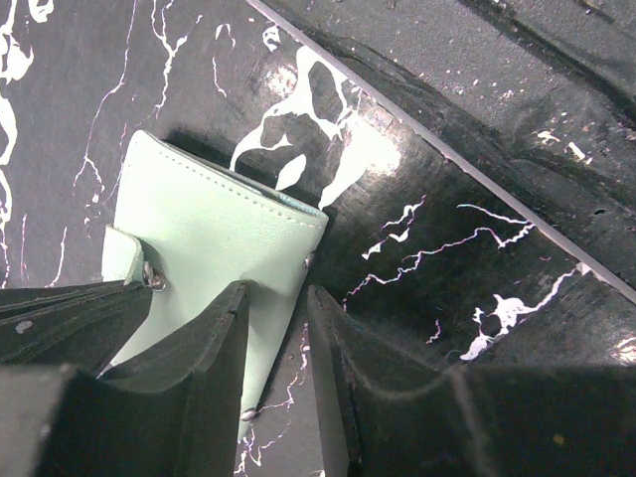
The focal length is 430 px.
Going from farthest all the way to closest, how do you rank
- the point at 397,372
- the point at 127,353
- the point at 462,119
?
the point at 127,353
the point at 462,119
the point at 397,372

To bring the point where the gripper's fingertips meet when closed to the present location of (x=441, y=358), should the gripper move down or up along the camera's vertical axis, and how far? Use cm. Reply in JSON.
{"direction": "down", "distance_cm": 2.0}

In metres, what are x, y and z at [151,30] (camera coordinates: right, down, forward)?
(-0.060, -0.075, 0.149)

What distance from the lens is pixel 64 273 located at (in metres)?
0.205

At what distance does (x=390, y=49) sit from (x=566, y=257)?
0.264ft

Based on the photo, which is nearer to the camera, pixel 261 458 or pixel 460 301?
pixel 460 301

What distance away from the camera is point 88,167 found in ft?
0.585

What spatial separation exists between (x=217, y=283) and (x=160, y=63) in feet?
0.270

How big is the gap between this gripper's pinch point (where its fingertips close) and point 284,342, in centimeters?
2.6

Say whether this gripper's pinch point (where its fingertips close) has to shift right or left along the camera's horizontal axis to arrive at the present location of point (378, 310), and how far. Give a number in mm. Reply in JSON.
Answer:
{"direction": "right", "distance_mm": 34}

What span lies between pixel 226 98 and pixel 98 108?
6.2 centimetres

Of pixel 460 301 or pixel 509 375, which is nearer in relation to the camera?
pixel 509 375

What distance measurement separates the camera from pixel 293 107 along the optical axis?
0.137 m

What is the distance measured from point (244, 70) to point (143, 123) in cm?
5.0

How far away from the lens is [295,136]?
14.0cm

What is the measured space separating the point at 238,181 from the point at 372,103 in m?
0.049

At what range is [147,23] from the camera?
0.149 meters

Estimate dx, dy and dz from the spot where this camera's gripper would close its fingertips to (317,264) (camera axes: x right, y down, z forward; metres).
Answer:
(0.014, -0.010, 0.001)

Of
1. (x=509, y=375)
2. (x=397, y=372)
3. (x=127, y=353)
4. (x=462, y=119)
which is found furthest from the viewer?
(x=127, y=353)

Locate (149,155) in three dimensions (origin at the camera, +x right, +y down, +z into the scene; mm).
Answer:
(-59, -29, 146)

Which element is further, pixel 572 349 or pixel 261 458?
pixel 261 458

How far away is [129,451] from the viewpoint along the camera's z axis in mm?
45

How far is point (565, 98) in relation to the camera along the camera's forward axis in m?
0.124

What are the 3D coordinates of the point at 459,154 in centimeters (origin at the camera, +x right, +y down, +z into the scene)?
(4.3, -2.6, 13.6)

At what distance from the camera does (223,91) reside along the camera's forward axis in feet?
0.475

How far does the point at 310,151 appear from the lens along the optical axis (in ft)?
0.456

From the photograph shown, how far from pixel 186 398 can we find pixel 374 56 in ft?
0.391
